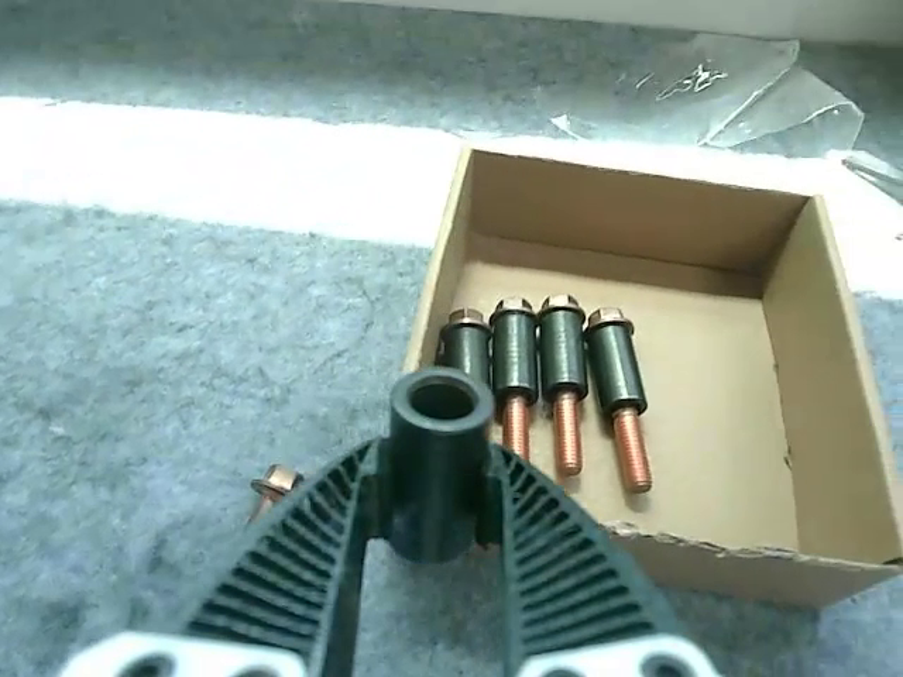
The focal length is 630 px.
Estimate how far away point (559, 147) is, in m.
0.349
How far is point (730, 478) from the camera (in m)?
0.239
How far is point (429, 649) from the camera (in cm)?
20.0
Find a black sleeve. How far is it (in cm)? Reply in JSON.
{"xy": [439, 436], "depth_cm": 10.4}
